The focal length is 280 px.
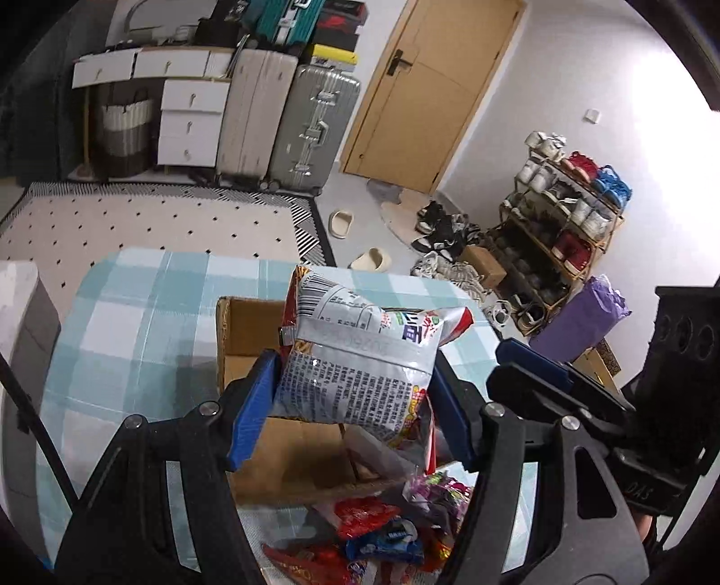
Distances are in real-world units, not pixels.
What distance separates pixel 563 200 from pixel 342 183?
5.397 ft

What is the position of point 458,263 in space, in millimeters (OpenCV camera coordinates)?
(672, -139, 1664)

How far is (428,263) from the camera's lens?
1.57m

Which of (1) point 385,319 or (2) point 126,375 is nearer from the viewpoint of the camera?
(1) point 385,319

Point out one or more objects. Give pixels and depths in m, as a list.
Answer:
- box [252,324]: 0.286 m
- snack bag [360,365]: 0.101 m
- table [135,324]: 0.301 m

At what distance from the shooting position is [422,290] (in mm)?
645

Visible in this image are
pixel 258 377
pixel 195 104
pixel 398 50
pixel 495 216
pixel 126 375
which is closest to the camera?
pixel 258 377

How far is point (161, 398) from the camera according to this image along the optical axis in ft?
0.84

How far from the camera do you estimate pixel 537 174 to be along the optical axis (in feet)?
4.85

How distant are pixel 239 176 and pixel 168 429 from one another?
6.031 ft

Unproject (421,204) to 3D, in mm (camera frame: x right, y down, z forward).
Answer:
(620, -728, 2366)

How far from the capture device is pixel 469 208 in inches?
92.16

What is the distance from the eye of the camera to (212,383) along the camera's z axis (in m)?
0.30

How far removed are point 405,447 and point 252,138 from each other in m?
1.77

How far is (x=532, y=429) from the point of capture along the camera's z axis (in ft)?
0.23

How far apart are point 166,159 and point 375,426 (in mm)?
1935

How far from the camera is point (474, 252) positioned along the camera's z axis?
1751 mm

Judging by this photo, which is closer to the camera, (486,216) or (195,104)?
(195,104)
